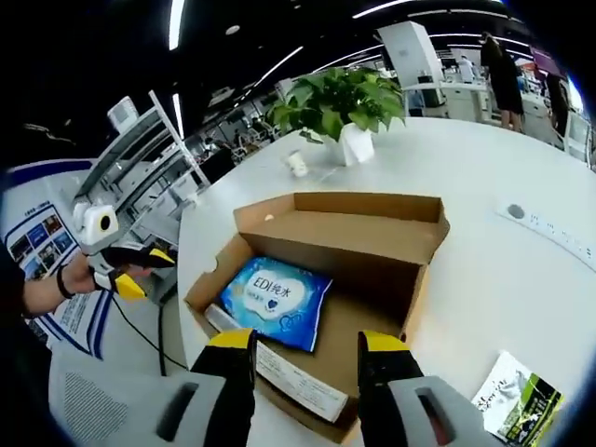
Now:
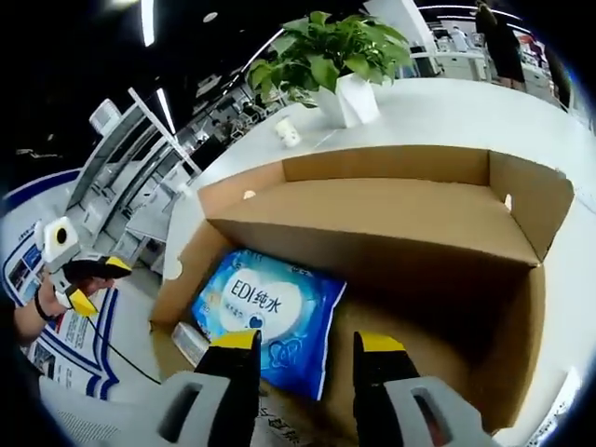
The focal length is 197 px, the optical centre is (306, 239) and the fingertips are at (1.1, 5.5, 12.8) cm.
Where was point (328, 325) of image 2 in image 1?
[319, 304]
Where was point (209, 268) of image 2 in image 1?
[235, 268]
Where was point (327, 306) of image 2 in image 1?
[319, 293]
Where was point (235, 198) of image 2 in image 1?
[259, 219]
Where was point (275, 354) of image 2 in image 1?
[284, 323]
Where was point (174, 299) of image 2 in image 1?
[208, 287]
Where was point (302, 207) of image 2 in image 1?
[311, 232]
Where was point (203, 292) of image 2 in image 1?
[230, 285]
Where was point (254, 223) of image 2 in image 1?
[274, 239]
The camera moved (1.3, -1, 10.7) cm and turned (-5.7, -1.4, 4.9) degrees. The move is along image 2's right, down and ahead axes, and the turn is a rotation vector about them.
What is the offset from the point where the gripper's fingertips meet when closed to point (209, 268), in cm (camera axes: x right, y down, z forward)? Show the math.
Same point in image 1: (235, 268)
Lens distortion: too large to triangulate
Depth by eye ≈ 23.0 cm
Right of the camera ≈ -12.5 cm
Down from the camera ≈ 3.8 cm
Offset = (right, down, depth) - fingertips = (-12.5, 3.8, 23.0) - (1.1, 5.5, 12.8) = (-13.6, -1.7, 10.2) cm
Between the fingers? no
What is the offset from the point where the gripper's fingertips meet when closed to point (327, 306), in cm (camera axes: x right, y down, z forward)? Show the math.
Same point in image 1: (319, 293)
Lens distortion: small
Corrected for the turn = (319, 293) rotated by (5.7, 1.4, -4.9) degrees = (327, 271)
Shift in y = 271 - 306 = -35 px
Pixels from centre = 271 - 239 = 32 px
Depth = (focal length · move down - pixels from centre · move ahead) / shift = (197 · (-1) - 32 · 10.7) / (-35) = (-197 - 342.4) / (-35) = -539.4 / (-35) = 15.4 cm
Right of the camera ≈ 1.7 cm
Down from the camera ≈ 5.5 cm
Offset = (right, down, depth) - fingertips = (1.7, 5.5, 15.4) - (1.1, 5.5, 12.8) = (0.6, 0.0, 2.6) cm
Between the fingers? no
